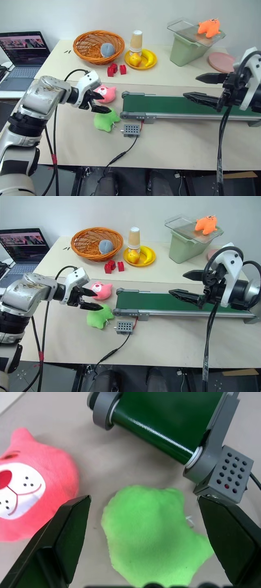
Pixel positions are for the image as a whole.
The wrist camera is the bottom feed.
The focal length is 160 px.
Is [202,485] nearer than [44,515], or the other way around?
[44,515]

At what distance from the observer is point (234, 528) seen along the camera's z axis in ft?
0.231

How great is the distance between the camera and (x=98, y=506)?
17.8cm

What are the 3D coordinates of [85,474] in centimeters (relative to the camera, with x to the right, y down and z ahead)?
(-5.1, -1.9, 18.7)

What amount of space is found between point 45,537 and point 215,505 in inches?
3.25

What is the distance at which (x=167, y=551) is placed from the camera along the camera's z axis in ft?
0.410

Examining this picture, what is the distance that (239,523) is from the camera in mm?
68

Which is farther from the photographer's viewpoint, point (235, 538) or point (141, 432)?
point (141, 432)

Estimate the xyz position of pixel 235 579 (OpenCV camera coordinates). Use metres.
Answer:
(0.046, 0.038, 0.069)

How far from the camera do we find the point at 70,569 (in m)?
0.070

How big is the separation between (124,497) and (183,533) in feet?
0.198

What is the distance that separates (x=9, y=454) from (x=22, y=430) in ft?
0.146

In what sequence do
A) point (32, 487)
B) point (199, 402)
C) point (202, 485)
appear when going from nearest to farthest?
point (32, 487), point (199, 402), point (202, 485)

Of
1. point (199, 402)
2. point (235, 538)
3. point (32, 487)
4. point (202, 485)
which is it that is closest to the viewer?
point (235, 538)

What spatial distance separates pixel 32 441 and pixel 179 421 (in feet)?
0.448

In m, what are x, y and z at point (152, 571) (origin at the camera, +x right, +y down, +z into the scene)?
(0.017, 0.063, 0.125)

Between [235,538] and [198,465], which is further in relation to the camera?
[198,465]

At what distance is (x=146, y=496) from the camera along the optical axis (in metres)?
0.145

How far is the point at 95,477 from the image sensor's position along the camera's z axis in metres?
0.187

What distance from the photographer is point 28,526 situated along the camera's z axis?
131mm

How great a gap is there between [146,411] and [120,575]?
15.7 centimetres

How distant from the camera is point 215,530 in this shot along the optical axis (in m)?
0.085

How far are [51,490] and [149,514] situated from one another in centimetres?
8.3
